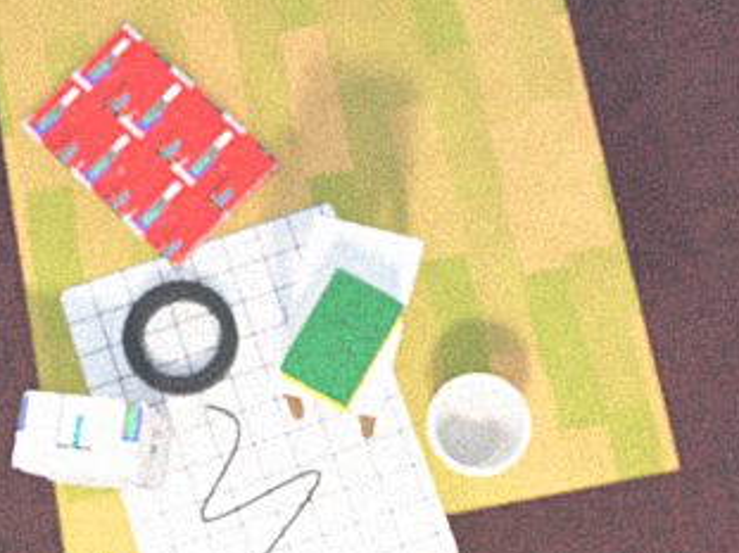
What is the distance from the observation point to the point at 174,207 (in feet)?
3.85

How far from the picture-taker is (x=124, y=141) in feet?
3.91

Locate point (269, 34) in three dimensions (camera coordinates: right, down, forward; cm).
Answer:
(-10.2, -24.5, 123.7)

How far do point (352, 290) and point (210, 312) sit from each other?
30.3 cm

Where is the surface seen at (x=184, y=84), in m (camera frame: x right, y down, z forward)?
(-0.185, -0.191, 1.206)

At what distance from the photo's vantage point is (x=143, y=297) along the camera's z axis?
1.14 meters

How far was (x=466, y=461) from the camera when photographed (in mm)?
1128

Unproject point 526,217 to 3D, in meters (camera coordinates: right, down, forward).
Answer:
(0.153, -0.057, 1.193)

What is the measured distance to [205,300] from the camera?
44.96 inches

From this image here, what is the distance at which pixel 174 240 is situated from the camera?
1166 mm

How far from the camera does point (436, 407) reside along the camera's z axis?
1050 millimetres

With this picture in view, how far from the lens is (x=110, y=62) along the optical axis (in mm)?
1211

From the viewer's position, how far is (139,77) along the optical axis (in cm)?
120.7

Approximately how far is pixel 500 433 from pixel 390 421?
10.3cm

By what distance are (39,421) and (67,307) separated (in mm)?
215
